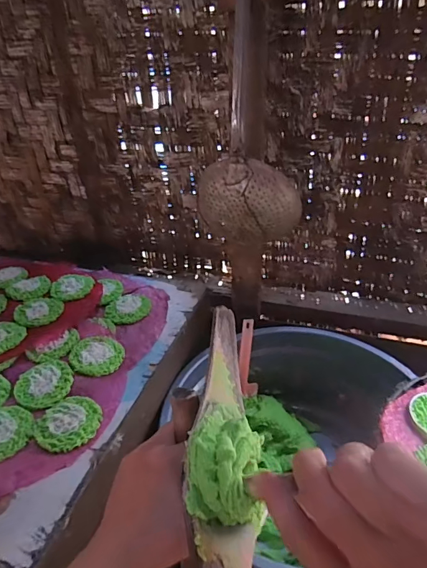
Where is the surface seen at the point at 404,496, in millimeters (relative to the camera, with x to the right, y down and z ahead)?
(84, 93, 182)

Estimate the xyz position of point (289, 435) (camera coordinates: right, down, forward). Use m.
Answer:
(0.135, 0.270, 0.736)

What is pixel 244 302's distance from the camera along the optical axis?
865mm

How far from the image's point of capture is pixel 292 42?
0.70 m

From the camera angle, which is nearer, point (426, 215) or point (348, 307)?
point (426, 215)

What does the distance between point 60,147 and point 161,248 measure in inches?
13.12

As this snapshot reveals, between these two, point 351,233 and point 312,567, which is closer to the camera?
point 312,567

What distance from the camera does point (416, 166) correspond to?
75.2 centimetres

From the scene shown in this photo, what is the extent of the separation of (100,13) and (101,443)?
74.9cm

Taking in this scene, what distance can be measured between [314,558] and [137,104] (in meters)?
0.83

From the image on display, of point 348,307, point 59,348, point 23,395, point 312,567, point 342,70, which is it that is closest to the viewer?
point 312,567

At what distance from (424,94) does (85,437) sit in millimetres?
748

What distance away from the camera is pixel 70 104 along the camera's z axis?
869 millimetres

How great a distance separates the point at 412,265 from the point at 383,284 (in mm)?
75

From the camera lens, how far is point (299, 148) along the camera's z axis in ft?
2.62

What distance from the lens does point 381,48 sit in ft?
2.21

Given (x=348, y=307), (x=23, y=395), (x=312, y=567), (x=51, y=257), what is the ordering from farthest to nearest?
(x=51, y=257) → (x=348, y=307) → (x=23, y=395) → (x=312, y=567)

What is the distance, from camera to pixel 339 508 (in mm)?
194

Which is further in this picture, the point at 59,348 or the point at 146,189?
the point at 146,189

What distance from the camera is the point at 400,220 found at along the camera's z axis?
2.684ft

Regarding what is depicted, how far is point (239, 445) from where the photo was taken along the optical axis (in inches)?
10.60

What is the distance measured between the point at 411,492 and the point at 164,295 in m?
0.61

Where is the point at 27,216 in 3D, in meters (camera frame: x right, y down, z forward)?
(-0.499, -0.182, 1.088)
